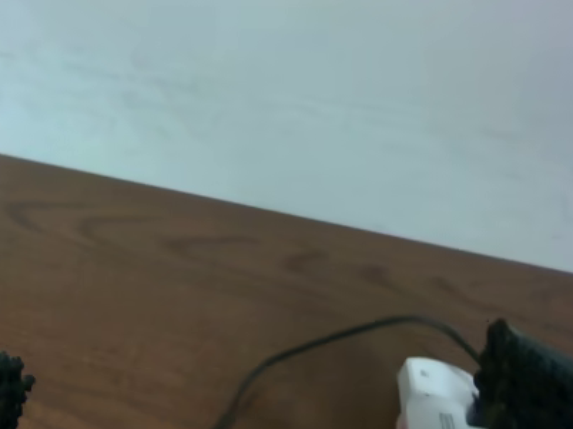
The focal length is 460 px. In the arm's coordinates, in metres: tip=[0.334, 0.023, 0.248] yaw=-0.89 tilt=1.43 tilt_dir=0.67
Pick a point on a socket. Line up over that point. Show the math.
Socket: pixel (441, 416)
Where the gripper would land: below the image
Offset right in the image ~ 0.165 m
Offset up in the image ~ 0.131 m
Image right, in the arm's axes = (cos(yaw), sin(yaw)) = (cos(-0.89), sin(-0.89)) = (0.629, -0.777)
Image up, in the arm's axes = (-sin(yaw), cos(yaw)) = (0.777, 0.629)
Move = offset right * image right + offset up * image up = 0.165 * (0.629, -0.777) + 0.131 * (0.777, 0.629) = (0.206, -0.046) m
Target = tip + move = (0.334, 0.023) + (0.206, -0.046) = (0.540, -0.023) m
Distance to move = sqrt(0.206**2 + (-0.046)**2) = 0.211 m
Lined up to begin with (within 0.02 m)? 0.211 >= 0.02, so no
